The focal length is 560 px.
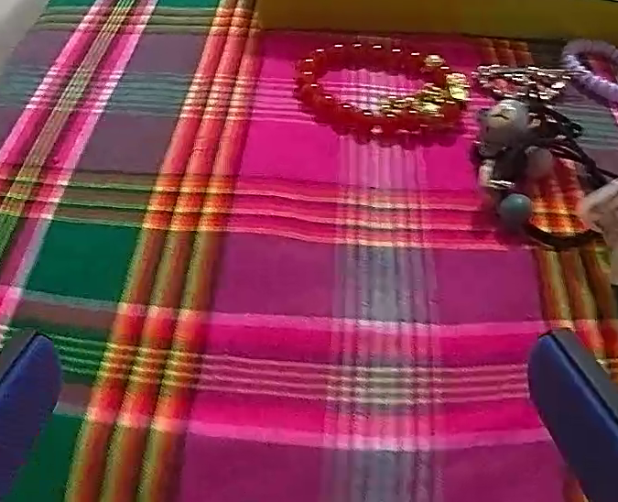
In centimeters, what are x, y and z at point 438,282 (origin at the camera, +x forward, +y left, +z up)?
(18.8, -4.4, -1.1)

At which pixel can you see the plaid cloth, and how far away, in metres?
(286, 261), 0.191 metres

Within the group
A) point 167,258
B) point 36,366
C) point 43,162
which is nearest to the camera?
point 36,366

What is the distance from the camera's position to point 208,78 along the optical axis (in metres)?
0.249

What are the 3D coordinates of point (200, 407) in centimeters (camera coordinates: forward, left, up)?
(15.9, 3.1, -4.6)

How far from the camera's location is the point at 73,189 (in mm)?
205

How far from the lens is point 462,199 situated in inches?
8.29

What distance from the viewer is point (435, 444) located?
0.155m

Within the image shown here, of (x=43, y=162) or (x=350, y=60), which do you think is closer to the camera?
(x=43, y=162)

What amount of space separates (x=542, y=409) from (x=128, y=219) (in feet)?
0.502

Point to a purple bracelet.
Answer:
[608, 70]

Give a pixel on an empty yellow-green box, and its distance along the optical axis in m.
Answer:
(473, 2), 0.259 m

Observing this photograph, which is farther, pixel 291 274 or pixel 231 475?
pixel 291 274

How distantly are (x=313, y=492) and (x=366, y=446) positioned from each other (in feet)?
0.066

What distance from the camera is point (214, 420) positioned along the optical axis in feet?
0.515

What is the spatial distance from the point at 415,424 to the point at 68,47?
0.243 metres

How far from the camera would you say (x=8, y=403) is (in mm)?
87

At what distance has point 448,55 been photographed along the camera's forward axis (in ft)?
0.881

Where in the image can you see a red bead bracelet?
(377, 87)

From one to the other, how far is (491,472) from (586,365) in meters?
0.069

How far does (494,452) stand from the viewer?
0.153 meters
